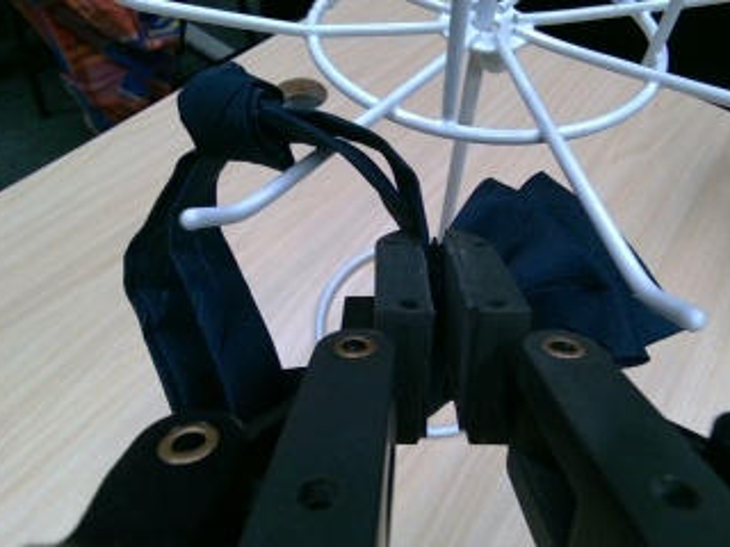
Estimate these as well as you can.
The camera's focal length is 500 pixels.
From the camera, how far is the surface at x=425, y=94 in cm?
45.0 cm
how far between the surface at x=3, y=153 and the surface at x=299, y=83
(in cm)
114.7 cm
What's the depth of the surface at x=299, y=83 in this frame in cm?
45.9 cm
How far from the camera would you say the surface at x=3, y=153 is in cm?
125.6 cm
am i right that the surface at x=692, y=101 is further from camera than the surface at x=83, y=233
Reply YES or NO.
YES
